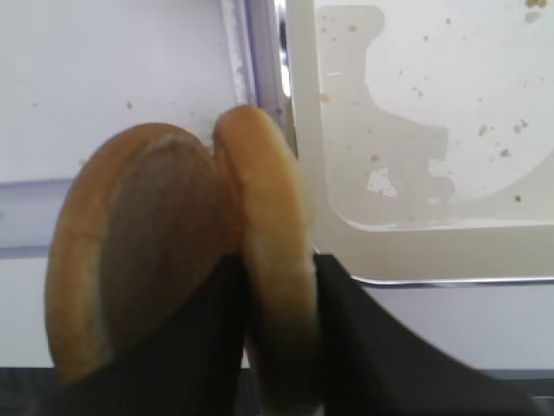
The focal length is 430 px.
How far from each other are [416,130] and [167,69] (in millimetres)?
95

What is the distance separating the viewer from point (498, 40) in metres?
0.145

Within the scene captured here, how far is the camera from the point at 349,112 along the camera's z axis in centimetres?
16.0

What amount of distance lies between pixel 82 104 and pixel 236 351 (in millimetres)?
121

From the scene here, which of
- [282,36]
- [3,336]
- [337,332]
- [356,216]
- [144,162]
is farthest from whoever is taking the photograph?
[3,336]

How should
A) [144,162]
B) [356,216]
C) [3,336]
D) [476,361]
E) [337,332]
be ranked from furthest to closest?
[3,336]
[476,361]
[356,216]
[144,162]
[337,332]

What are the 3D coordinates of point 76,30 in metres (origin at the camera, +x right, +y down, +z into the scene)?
(-0.074, -0.066, 0.160)

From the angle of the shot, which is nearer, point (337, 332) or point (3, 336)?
point (337, 332)

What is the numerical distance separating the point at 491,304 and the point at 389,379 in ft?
0.474

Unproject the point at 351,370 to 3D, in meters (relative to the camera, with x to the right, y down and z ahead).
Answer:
(0.012, 0.026, 0.071)

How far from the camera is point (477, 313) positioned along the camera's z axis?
0.617ft

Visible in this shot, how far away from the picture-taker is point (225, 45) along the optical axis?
0.157 metres

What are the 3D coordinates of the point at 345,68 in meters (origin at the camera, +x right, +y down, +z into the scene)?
(0.024, -0.050, 0.154)

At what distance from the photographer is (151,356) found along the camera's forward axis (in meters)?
0.071

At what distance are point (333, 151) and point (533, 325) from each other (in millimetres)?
113

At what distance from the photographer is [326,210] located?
0.574 feet

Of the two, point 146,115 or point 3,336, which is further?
point 3,336

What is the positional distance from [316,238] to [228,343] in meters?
0.090

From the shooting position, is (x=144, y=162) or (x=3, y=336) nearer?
(x=144, y=162)

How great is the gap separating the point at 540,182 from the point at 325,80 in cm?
8.7

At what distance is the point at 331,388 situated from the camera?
0.095m

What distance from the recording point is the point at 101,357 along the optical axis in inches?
3.81

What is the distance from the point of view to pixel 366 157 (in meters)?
0.165
